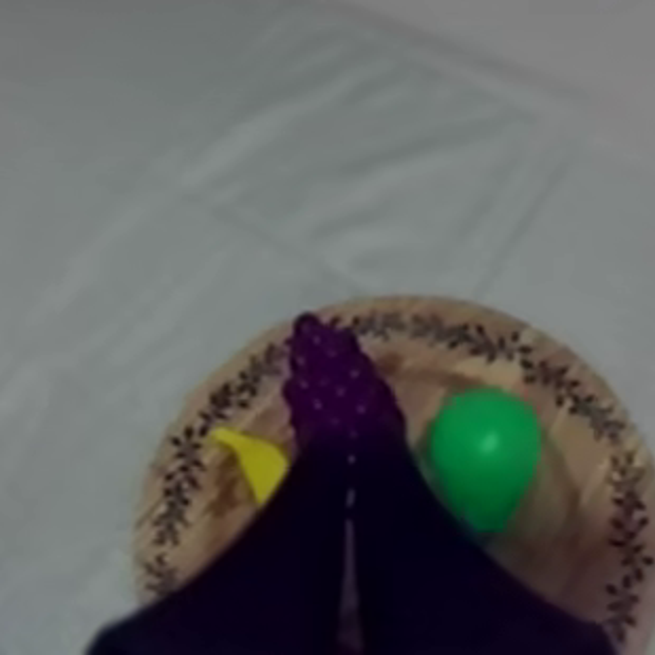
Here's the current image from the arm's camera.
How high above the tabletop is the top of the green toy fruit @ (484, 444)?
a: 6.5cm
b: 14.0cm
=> a: 6.5cm
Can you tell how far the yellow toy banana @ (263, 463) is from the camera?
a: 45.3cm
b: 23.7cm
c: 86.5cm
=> a: 45.3cm
